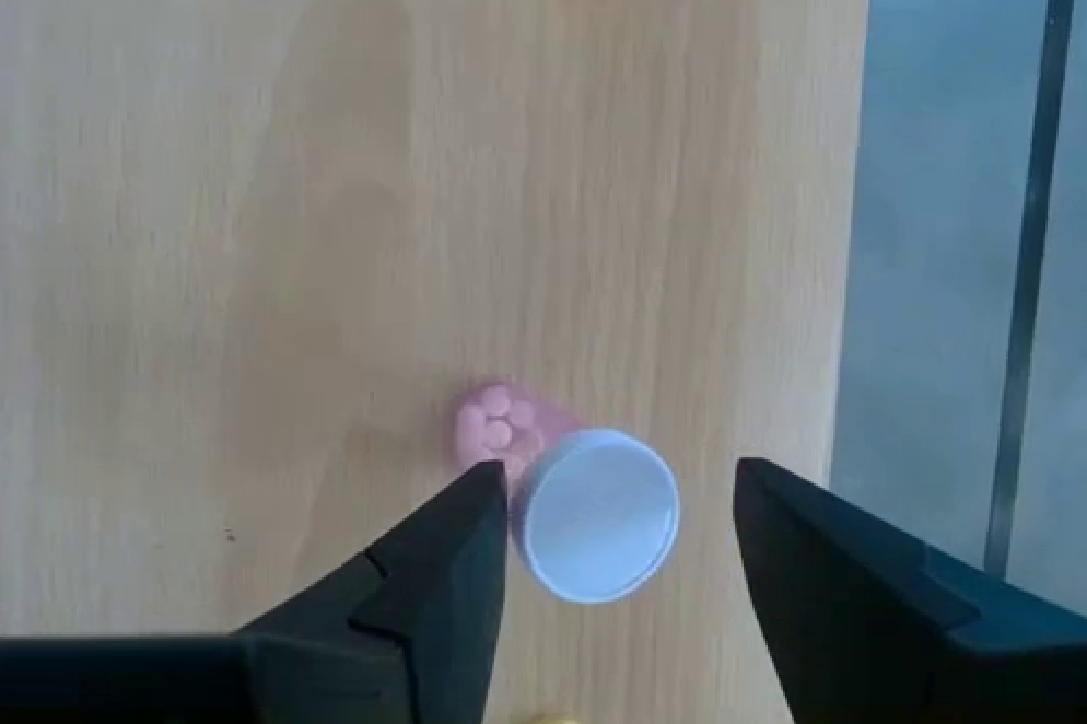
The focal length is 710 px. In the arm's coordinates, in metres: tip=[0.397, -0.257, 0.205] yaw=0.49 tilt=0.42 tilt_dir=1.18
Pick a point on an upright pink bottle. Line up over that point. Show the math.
Upright pink bottle: at (497, 427)
Where the gripper would land: (629, 483)
Offset right in the image ≈ -0.007 m
Offset up in the image ≈ -0.001 m
Image right, in the arm's axes = (cos(yaw), sin(yaw)) = (cos(0.49), sin(0.49)) = (0.882, 0.471)
Image up, in the arm's axes = (-sin(yaw), cos(yaw)) = (-0.471, 0.882)
Move = offset right × image right + offset up × image up = -0.007 × (0.882, 0.471) + (-0.001) × (-0.471, 0.882) = (-0.006, -0.004) m
Goal = tip + move = (0.397, -0.257) + (-0.006, -0.004) = (0.391, -0.261) m
Distance to move = √((-0.006)² + (-0.004)²) = 0.007 m
Lined up before moving (within 0.02 m)? 0.007 < 0.02, so yes
